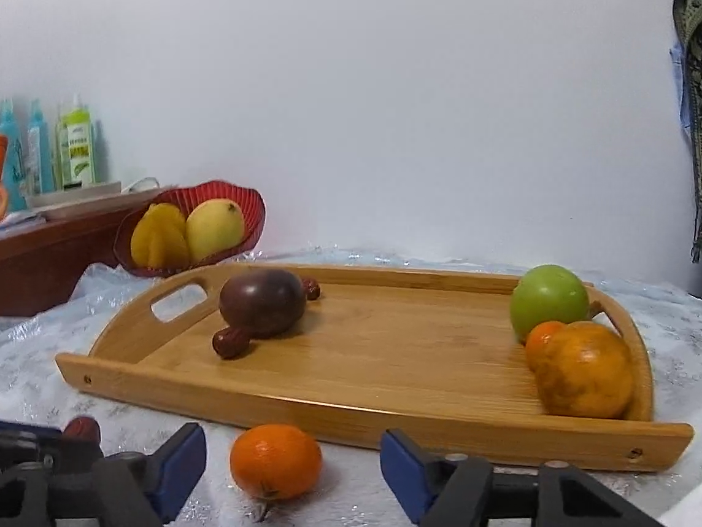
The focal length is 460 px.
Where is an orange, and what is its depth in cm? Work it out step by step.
Location: (275, 462)
Edge pixels: (229, 463), (321, 463)
Span in the image = 321 - 229 = 92 px
Real span ≈ 4.0 cm
Depth = focal length * real span / span in the image = 460 * 4.0 / 92 = 20.0 cm
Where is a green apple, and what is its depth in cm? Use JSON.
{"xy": [548, 293], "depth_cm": 26.6}
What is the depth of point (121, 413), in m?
0.271
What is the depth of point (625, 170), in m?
0.556
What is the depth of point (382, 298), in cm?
40.5
